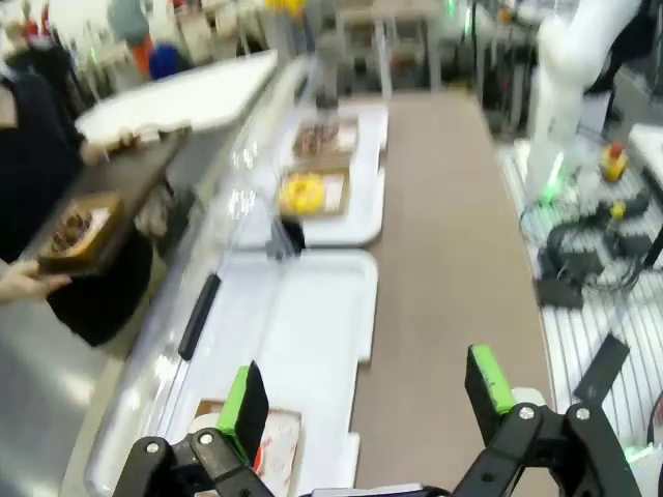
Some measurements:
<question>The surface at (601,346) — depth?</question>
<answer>It's 54.6 centimetres away.</answer>
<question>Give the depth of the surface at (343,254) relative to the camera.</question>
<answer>Estimated at 59.0 centimetres.</answer>
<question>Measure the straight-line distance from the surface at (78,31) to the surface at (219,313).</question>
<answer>I'd say 525.8 centimetres.</answer>
